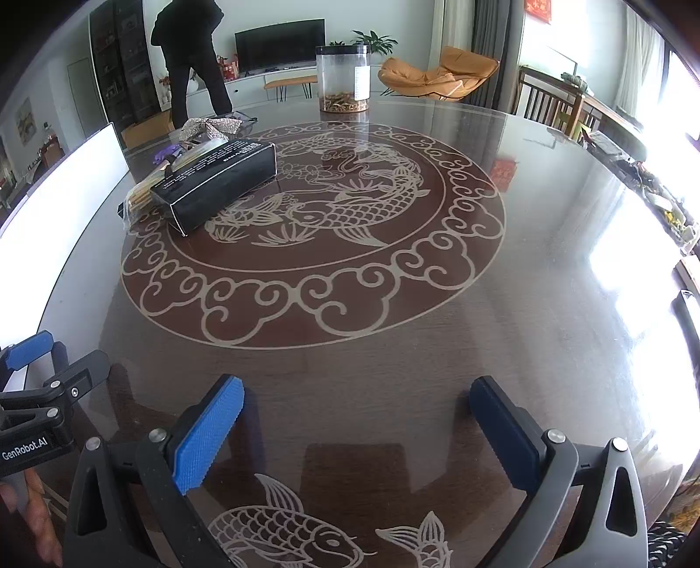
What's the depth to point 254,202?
Around 7.8 inches
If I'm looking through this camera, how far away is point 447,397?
Around 4.4 inches
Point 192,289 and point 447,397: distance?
Around 6.2 inches
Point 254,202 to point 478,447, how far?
Around 8.8 inches
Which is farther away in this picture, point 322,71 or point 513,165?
Point 322,71
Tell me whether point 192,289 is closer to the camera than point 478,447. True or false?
False
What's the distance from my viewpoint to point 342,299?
Around 5.7 inches
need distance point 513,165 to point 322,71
Around 12.3 inches
